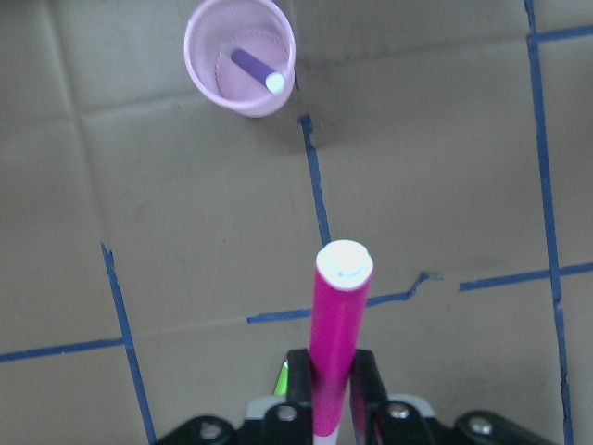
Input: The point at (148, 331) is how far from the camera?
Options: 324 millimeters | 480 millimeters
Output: 480 millimeters
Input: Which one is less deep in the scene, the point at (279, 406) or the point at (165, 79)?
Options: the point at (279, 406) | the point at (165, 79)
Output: the point at (279, 406)
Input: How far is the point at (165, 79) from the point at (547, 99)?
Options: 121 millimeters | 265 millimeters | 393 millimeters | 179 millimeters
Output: 393 millimeters
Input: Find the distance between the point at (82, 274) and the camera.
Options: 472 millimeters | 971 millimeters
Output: 472 millimeters
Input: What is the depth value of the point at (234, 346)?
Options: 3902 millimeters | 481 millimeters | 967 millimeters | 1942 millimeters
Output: 481 millimeters
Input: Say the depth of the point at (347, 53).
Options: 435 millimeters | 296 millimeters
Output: 435 millimeters
